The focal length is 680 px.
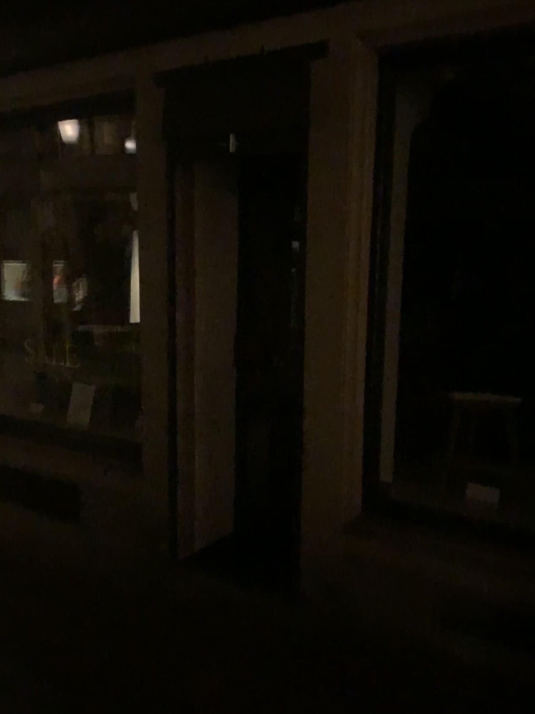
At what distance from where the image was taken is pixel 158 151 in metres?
3.28

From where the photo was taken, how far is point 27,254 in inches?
181

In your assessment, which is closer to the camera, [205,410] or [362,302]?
[362,302]

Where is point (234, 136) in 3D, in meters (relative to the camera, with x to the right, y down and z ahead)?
(-0.15, -1.02, 3.11)

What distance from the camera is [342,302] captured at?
9.60 ft

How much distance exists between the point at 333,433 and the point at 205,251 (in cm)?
127

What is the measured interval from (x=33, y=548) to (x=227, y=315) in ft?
5.87

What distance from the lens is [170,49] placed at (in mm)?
3189

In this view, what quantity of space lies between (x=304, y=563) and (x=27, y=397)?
2526mm

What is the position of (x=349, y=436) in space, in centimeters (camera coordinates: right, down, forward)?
(36, 35, 303)

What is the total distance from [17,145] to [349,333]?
9.02 ft

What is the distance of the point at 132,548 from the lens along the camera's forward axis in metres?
3.79

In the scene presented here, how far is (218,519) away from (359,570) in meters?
1.21

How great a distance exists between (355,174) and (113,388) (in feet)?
8.12

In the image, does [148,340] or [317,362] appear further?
[148,340]

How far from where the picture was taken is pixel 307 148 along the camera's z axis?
2.91 m

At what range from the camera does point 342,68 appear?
2760 mm

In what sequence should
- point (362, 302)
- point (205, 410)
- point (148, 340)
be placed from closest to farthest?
point (362, 302)
point (148, 340)
point (205, 410)

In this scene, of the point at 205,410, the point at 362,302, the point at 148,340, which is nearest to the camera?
the point at 362,302

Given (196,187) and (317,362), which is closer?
(317,362)

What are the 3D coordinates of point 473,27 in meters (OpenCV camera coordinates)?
(0.76, -1.21, 2.49)

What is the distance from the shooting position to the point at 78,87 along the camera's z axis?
3.57m

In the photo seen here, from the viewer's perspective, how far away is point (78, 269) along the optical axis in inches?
183
